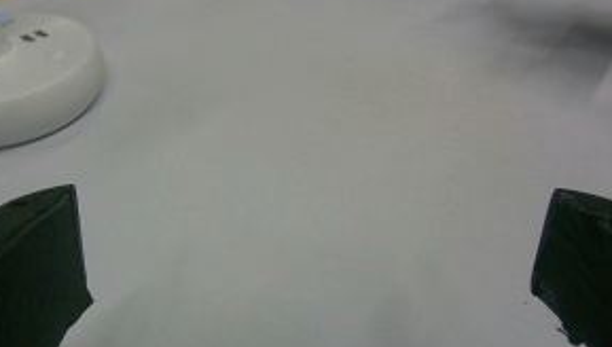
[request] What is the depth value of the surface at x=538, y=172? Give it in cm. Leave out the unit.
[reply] 25.9
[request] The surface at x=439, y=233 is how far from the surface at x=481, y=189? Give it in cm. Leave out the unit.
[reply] 4.4
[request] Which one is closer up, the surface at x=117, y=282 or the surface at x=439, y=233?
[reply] surface at x=117, y=282
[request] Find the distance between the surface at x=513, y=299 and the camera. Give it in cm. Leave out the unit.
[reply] 19.4
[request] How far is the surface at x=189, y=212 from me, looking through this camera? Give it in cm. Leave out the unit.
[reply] 21.2
